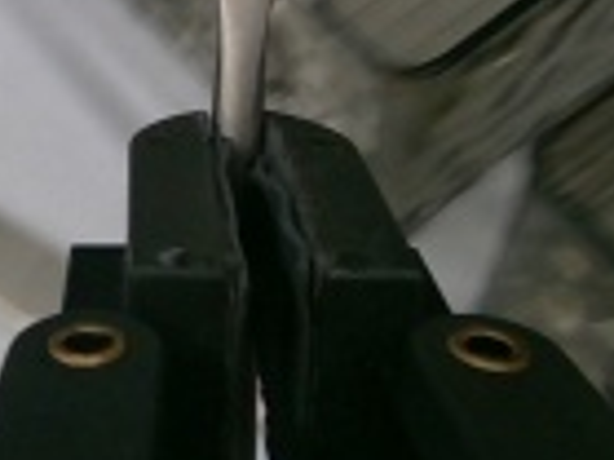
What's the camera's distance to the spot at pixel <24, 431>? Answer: Roughly 2in.
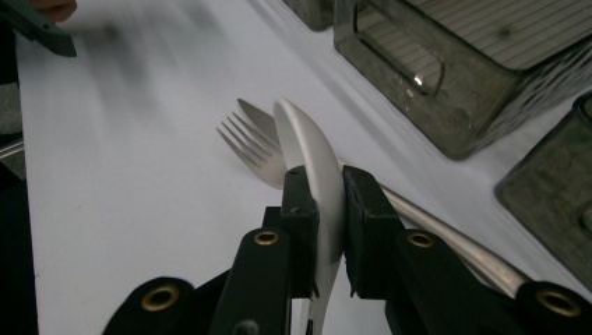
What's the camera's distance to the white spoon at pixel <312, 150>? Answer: Roughly 4in.
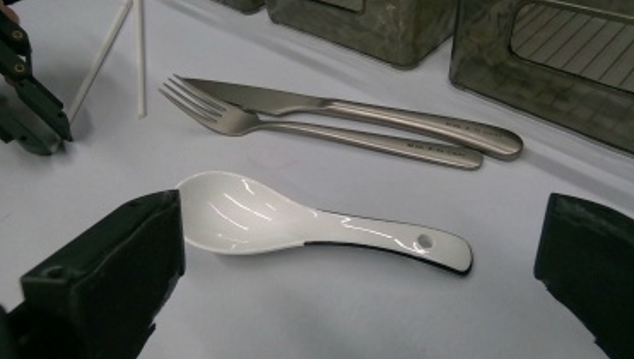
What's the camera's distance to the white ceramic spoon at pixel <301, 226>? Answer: Roughly 7in.
